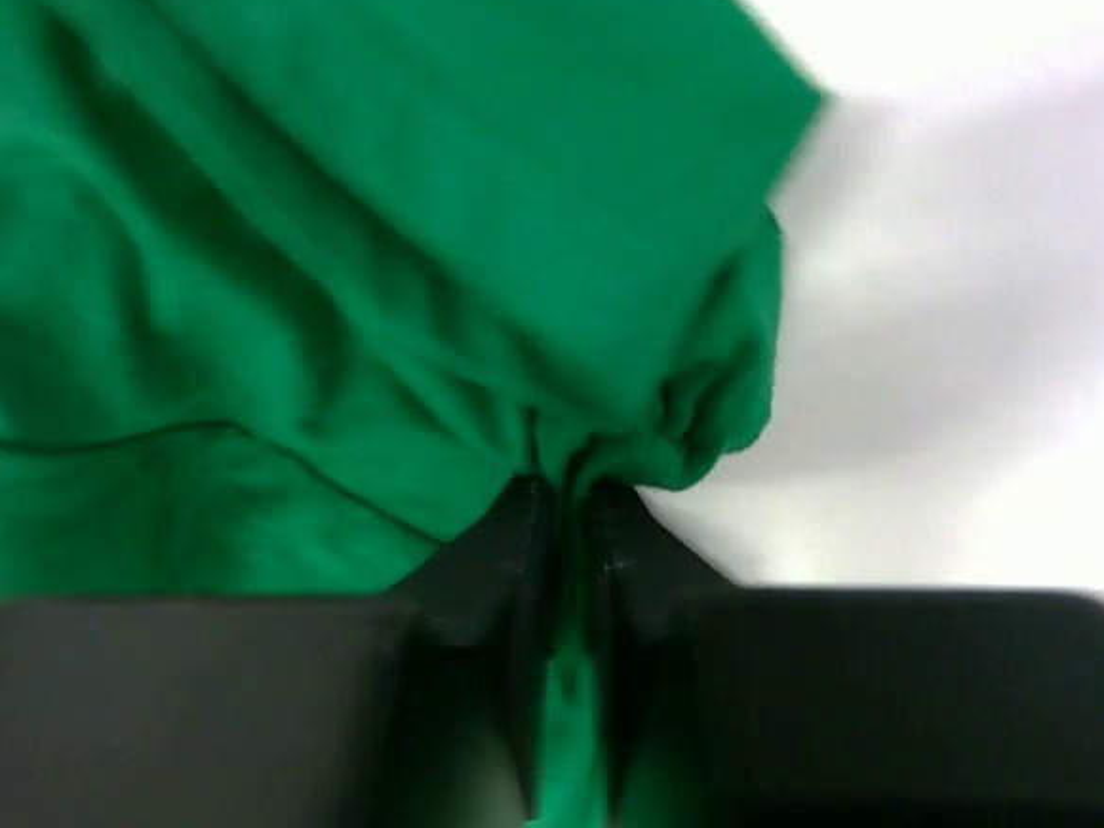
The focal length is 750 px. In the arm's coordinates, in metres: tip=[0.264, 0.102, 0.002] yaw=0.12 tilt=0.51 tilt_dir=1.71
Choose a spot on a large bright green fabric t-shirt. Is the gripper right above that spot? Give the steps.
Large bright green fabric t-shirt: pixel (372, 219)
Spot straight below the gripper: (570, 473)
Gap right in the picture ≈ -0.035 m
Gap up in the picture ≈ 0.050 m
Picture right, in the arm's axes = (cos(yaw), sin(yaw)) = (cos(0.12), sin(0.12)) = (0.993, 0.120)
Picture up, in the arm's axes = (-sin(yaw), cos(yaw)) = (-0.120, 0.993)
Move = gap right · picture right + gap up · picture up = -0.035 · (0.993, 0.120) + 0.050 · (-0.120, 0.993) = (-0.041, 0.045) m
Goal = tip + move = (0.264, 0.102) + (-0.041, 0.045) = (0.223, 0.147) m
Distance to move = √((-0.041)² + 0.045²) = 0.061 m
Lined up (within 0.02 m)? 0.061 ≥ 0.02, so no
